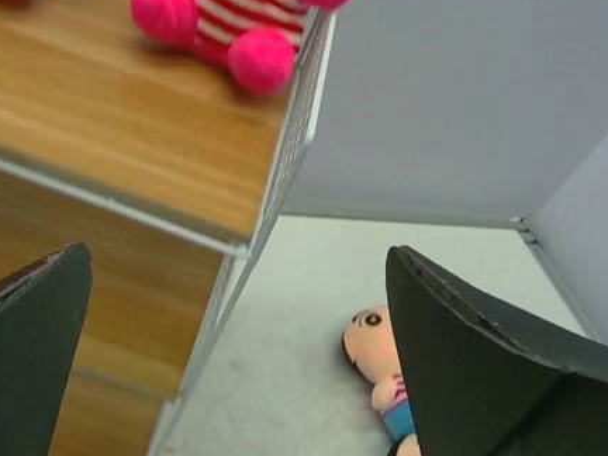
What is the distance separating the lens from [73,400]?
57.5cm

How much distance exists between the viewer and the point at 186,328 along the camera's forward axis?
40.3 cm

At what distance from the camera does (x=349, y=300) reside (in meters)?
0.828

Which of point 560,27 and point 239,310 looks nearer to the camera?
point 239,310

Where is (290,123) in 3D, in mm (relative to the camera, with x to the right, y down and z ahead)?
(-8, -61, 319)

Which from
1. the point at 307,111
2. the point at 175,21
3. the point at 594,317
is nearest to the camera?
the point at 307,111

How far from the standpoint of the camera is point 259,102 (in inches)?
13.52

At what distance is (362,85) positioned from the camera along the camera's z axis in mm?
796

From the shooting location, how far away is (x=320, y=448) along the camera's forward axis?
65.8 centimetres

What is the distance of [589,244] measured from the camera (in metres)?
1.050

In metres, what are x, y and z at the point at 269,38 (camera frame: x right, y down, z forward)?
(-0.020, -0.109, 0.313)

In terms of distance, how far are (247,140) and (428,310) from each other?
215 millimetres

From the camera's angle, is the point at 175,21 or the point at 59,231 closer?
the point at 175,21

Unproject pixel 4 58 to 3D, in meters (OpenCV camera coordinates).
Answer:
(-0.163, -0.092, 0.284)

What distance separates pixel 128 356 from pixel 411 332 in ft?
0.948

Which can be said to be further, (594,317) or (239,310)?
(594,317)

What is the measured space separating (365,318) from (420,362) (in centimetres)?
59.5

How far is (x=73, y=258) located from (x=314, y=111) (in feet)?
0.423

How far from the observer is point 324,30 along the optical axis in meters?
0.306

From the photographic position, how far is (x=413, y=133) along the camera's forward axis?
2.942 feet

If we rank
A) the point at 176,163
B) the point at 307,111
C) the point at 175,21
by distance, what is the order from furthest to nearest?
the point at 175,21
the point at 176,163
the point at 307,111

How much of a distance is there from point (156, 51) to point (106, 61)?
0.125 ft

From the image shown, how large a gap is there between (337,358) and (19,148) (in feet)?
1.885
